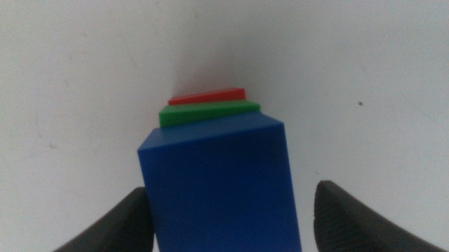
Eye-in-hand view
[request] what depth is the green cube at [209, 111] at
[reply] 17.8 cm.
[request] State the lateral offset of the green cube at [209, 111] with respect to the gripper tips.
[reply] Left 1.3 cm.
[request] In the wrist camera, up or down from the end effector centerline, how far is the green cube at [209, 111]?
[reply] Up 1.3 cm.
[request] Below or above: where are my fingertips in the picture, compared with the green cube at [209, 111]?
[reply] Below.
